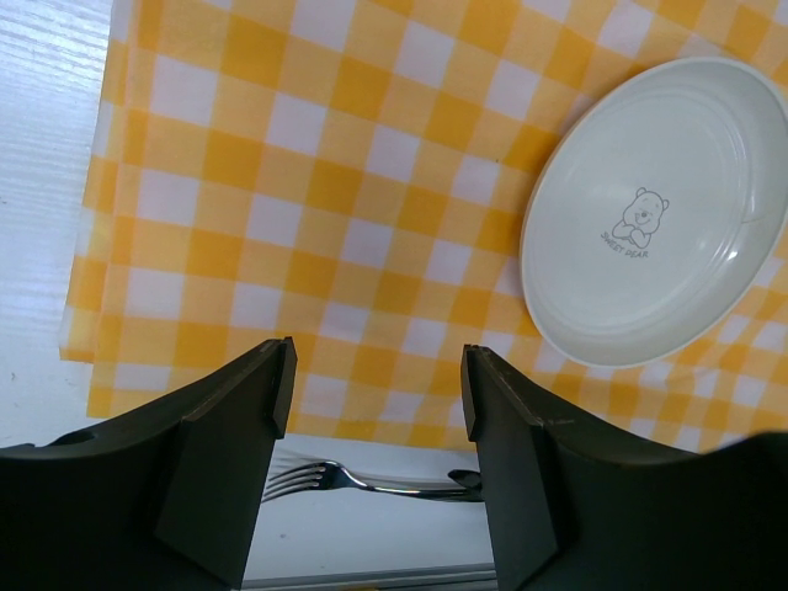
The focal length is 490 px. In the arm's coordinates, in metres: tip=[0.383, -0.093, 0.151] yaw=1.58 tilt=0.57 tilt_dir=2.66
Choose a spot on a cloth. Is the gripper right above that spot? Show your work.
Cloth: at (313, 172)
Spot straight below the gripper: (315, 243)
Offset right in the image ≈ 0.000 m
Offset up in the image ≈ 0.039 m
Image right, in the arm's axes = (cos(yaw), sin(yaw)) = (cos(1.58), sin(1.58)) = (-0.009, 1.000)
Image up, in the arm's axes = (-sin(yaw), cos(yaw)) = (-1.000, -0.009)
Move = offset right × image right + offset up × image up = 0.000 × (-0.009, 1.000) + 0.039 × (-1.000, -0.009) = (-0.039, 0.000) m
Target = tip + move = (0.383, -0.093) + (-0.039, 0.000) = (0.344, -0.093) m
Length of the move = √((-0.039)² + 0.000²) = 0.039 m
Lined up (within 0.02 m)? 0.039 ≥ 0.02, so no
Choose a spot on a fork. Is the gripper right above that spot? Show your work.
Fork: at (326, 474)
Spot straight below the gripper: (315, 243)
Offset right in the image ≈ 0.000 m
Offset up in the image ≈ -0.171 m
Image right, in the arm's axes = (cos(yaw), sin(yaw)) = (cos(1.58), sin(1.58)) = (-0.009, 1.000)
Image up, in the arm's axes = (-sin(yaw), cos(yaw)) = (-1.000, -0.009)
Move = offset right × image right + offset up × image up = 0.000 × (-0.009, 1.000) + (-0.171) × (-1.000, -0.009) = (0.171, 0.002) m
Target = tip + move = (0.383, -0.093) + (0.171, 0.002) = (0.554, -0.091) m
Length of the move = √(0.171² + 0.002²) = 0.171 m
Lined up (within 0.02 m)? 0.171 ≥ 0.02, so no
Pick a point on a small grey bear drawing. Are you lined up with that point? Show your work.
Small grey bear drawing: at (642, 218)
Spot straight below the gripper: (315, 243)
Offset right in the image ≈ 0.214 m
Offset up in the image ≈ 0.004 m
Image right, in the arm's axes = (cos(yaw), sin(yaw)) = (cos(1.58), sin(1.58)) = (-0.009, 1.000)
Image up, in the arm's axes = (-sin(yaw), cos(yaw)) = (-1.000, -0.009)
Move = offset right × image right + offset up × image up = 0.214 × (-0.009, 1.000) + 0.004 × (-1.000, -0.009) = (-0.006, 0.214) m
Target = tip + move = (0.383, -0.093) + (-0.006, 0.214) = (0.377, 0.121) m
Length of the move = √((-0.006)² + 0.214²) = 0.214 m
Lined up (within 0.02 m)? 0.214 ≥ 0.02, so no
